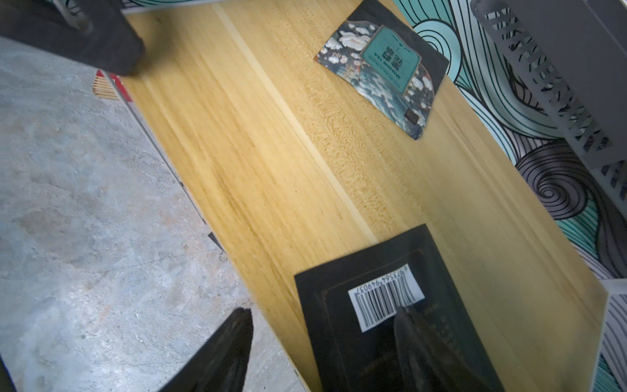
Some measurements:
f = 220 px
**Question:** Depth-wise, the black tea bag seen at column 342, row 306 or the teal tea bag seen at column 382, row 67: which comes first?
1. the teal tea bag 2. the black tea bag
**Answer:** 2.

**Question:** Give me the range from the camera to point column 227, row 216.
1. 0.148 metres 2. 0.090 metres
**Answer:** 2.

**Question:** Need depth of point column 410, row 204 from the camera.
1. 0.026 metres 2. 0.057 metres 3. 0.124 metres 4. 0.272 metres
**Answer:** 3.

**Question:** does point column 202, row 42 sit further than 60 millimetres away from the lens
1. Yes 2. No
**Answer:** 1.

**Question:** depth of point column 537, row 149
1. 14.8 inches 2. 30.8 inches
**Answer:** 1.

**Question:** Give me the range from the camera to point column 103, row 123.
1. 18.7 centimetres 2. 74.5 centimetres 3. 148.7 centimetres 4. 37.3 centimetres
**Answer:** 4.

